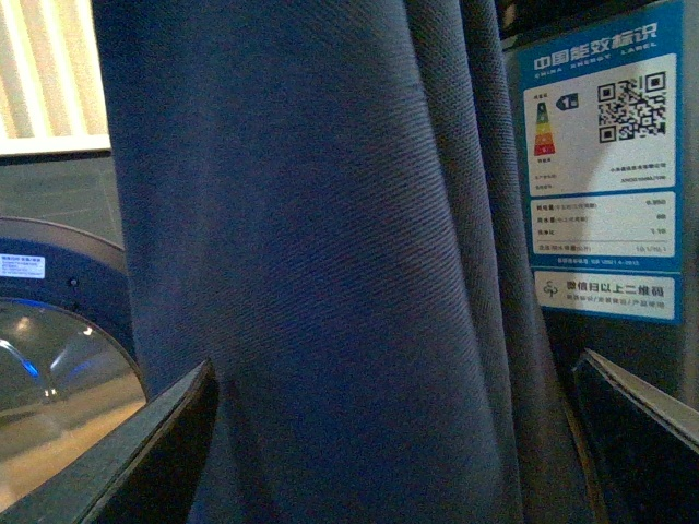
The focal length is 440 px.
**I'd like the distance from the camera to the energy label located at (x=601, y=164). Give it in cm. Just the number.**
19.3

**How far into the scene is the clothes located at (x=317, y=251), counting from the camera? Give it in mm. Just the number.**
81

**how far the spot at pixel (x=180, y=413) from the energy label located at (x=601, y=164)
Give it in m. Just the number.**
0.196

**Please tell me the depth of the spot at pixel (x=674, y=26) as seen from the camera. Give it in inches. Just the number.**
6.5

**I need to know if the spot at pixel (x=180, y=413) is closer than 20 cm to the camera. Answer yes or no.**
yes

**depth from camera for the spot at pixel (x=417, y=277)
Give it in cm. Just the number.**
7.7

